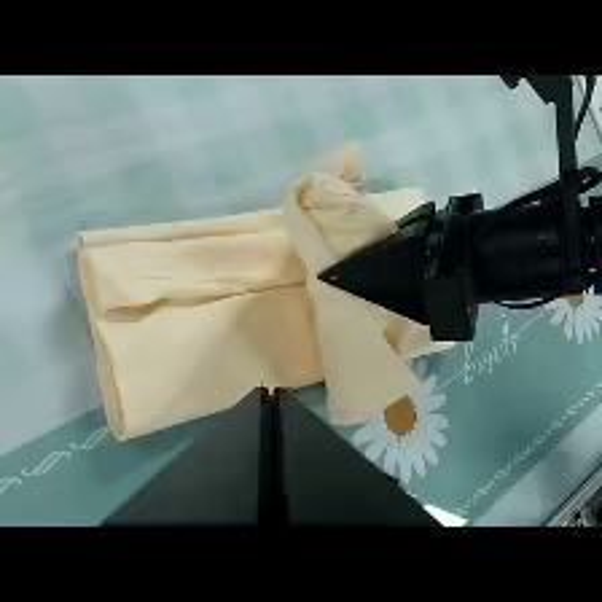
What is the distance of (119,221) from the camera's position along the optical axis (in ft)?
1.571

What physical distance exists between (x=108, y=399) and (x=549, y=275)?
0.972ft

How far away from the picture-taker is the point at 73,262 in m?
0.457

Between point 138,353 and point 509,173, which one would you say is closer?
point 138,353

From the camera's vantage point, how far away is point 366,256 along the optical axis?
0.423 metres

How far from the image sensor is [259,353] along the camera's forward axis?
1.637ft

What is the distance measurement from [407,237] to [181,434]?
0.709 feet

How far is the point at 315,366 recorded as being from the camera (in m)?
0.527

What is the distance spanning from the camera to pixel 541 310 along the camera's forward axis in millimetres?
712

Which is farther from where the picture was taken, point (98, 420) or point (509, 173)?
point (509, 173)

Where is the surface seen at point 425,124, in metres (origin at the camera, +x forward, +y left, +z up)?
(0.664, -0.149, 0.192)

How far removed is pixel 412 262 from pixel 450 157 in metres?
0.313

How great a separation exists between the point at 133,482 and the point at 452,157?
0.459 meters

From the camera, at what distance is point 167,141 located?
0.509 metres

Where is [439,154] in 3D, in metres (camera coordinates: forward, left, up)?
(0.667, -0.164, 0.162)

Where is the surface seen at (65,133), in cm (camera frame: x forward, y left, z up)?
(46.8, 15.6, 13.0)

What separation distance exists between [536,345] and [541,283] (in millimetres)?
337

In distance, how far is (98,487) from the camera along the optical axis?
1.440ft

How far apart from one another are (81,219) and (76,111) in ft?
0.268

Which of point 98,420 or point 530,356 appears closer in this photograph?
point 98,420

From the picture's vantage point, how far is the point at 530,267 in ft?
1.265
